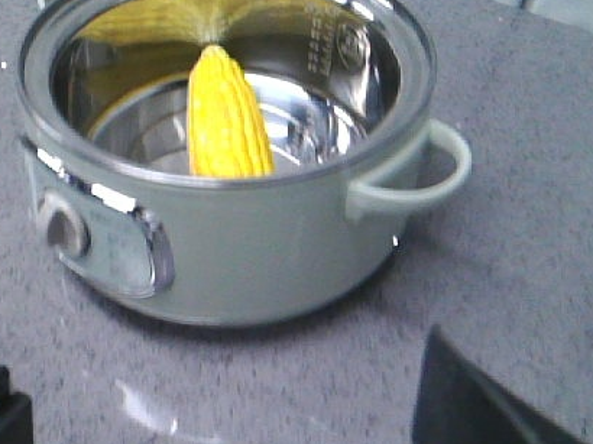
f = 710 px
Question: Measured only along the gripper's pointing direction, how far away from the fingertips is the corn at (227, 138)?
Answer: The corn at (227, 138): 30.8 cm.

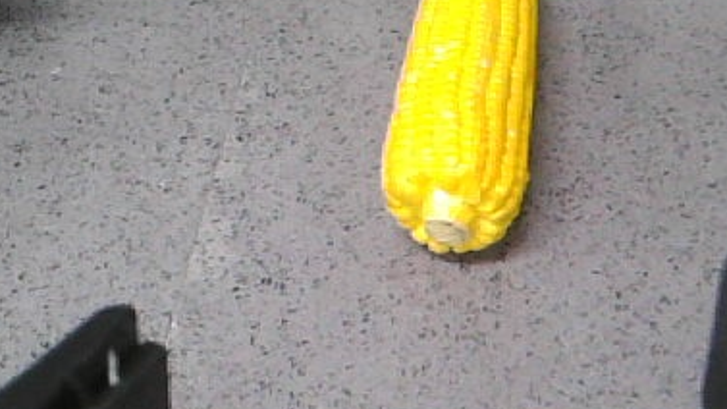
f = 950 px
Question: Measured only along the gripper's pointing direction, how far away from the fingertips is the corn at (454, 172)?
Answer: The corn at (454, 172): 18.0 cm.

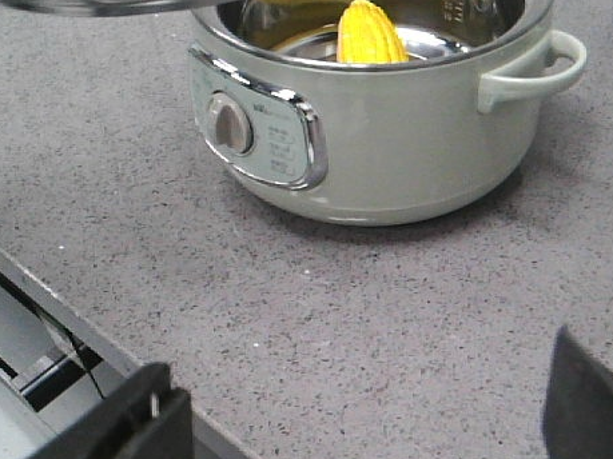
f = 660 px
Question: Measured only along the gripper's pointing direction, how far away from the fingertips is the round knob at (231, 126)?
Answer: The round knob at (231, 126): 29.3 cm.

